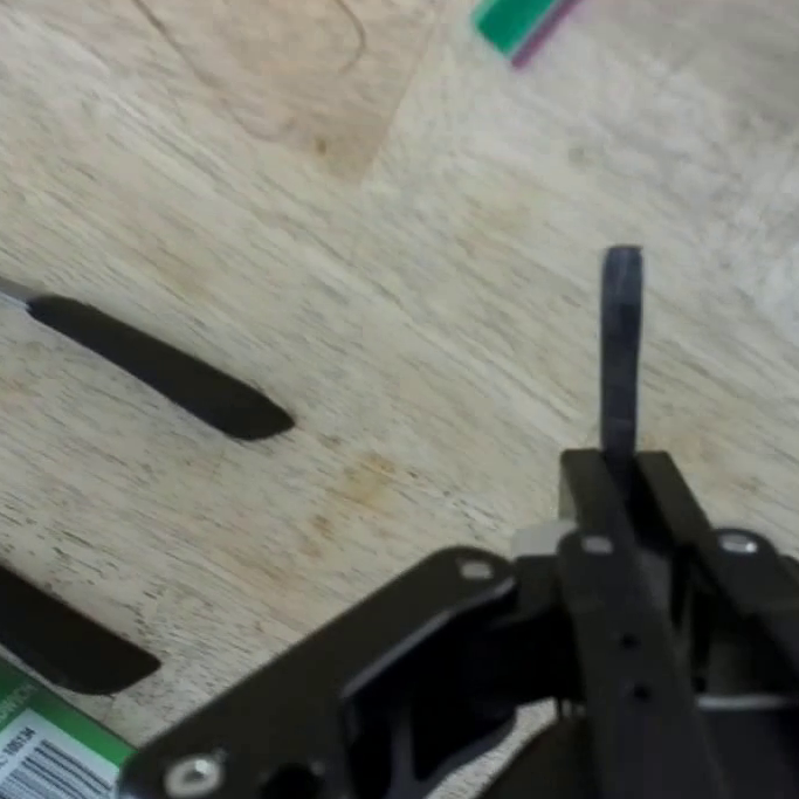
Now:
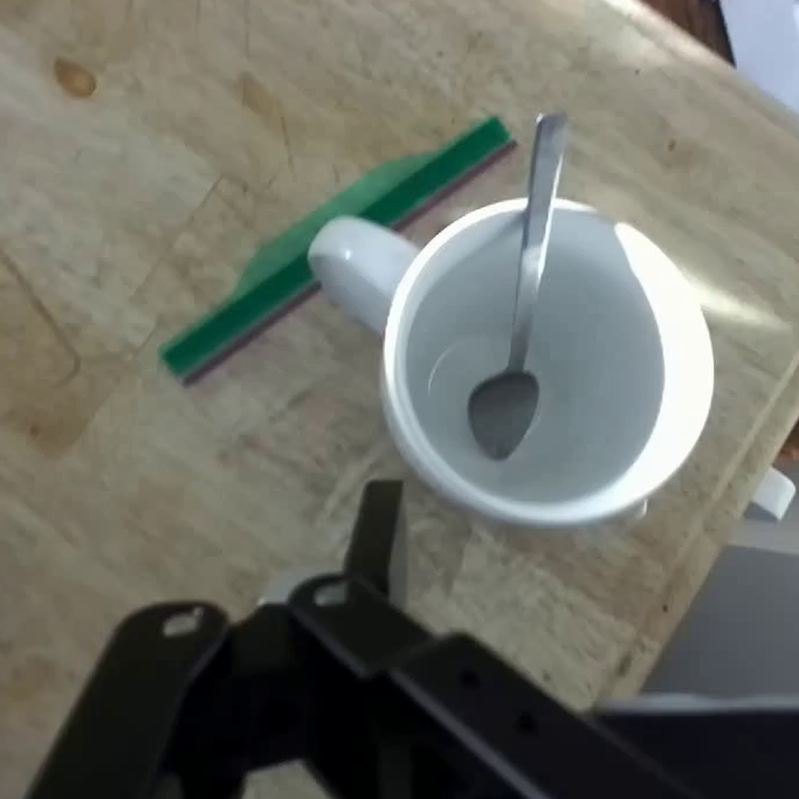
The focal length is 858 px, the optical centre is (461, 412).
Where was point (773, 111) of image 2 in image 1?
out of view
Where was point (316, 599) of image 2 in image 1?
on the gripper
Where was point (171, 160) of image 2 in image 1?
out of view
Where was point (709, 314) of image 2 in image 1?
out of view
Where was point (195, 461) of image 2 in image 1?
[541, 168]
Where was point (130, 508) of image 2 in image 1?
[461, 244]
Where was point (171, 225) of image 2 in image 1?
out of view
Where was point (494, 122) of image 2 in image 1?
out of view
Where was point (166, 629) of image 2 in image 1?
on the gripper
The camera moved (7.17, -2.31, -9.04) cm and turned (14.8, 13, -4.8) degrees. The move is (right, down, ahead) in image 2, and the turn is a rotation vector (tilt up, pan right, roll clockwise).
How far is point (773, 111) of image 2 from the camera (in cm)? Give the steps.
Match in image 1: out of view, so can't triangulate
Depth: about 37.7 cm
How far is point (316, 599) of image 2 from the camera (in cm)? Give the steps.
Match in image 1: it moves with the camera, so can't triangulate
Depth: about 11.5 cm
